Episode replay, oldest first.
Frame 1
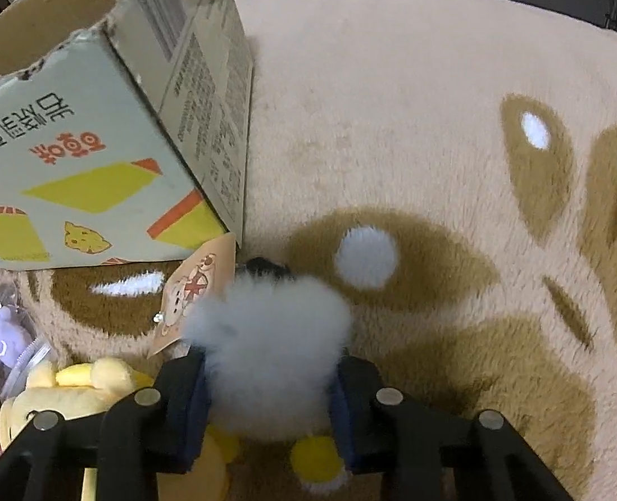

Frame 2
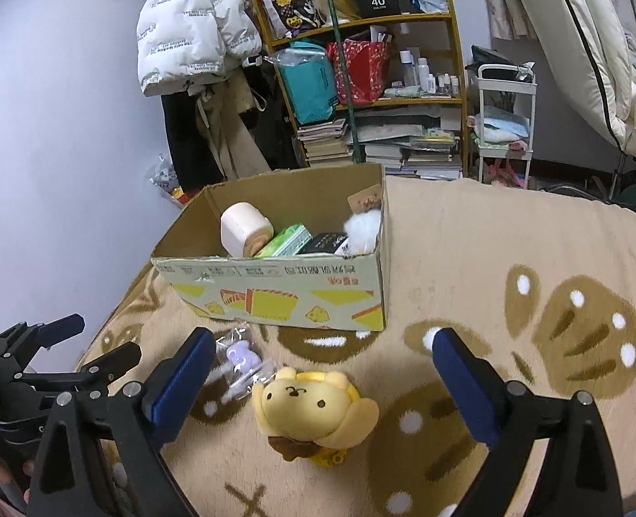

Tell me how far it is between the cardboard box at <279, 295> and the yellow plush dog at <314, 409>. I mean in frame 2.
11 cm
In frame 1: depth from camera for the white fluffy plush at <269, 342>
9 cm
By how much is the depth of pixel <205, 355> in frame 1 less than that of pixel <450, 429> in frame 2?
9 cm
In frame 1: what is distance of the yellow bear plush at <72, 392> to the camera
9 cm
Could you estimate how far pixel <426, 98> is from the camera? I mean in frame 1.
18 cm
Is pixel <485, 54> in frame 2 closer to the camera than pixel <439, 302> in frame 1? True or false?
False
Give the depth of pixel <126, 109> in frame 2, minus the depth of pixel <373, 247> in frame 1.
73 cm
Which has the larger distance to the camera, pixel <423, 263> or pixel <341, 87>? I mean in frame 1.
Pixel <341, 87>
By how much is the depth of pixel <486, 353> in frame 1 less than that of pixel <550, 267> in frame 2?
13 cm
